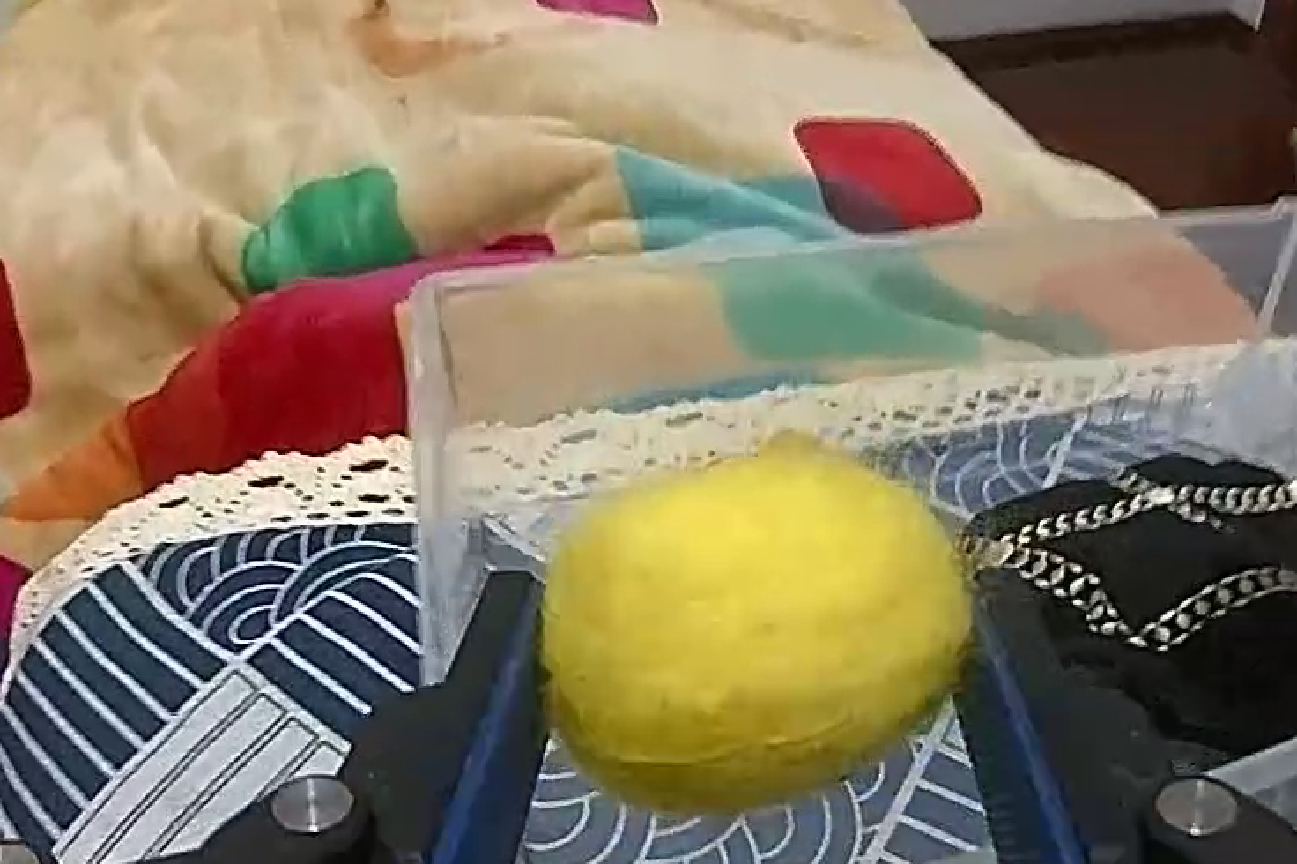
The yellow fuzzy ball near (758, 618) has a width of 43 mm.
In this image, the depth of the yellow fuzzy ball near (758, 618) is roughly 93 mm.
The range from the camera to the colourful blanket near (439, 106) is 584 mm.
